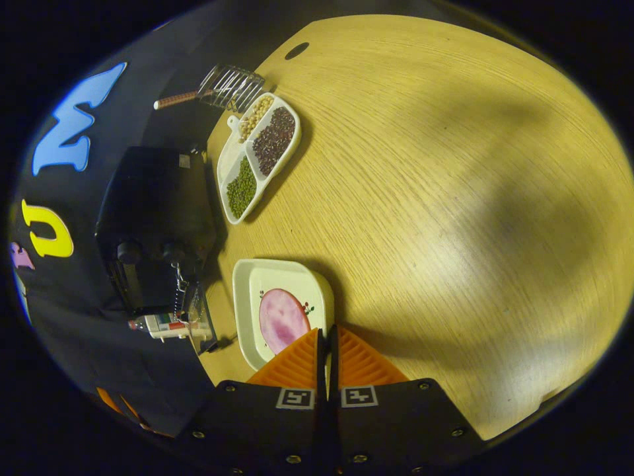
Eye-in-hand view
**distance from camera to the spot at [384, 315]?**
12.0 centimeters

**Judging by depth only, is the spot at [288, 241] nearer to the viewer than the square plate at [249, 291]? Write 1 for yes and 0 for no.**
1

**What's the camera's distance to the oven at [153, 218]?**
21.3 centimeters

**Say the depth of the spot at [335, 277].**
14.8 centimeters

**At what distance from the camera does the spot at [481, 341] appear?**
7.5 centimeters

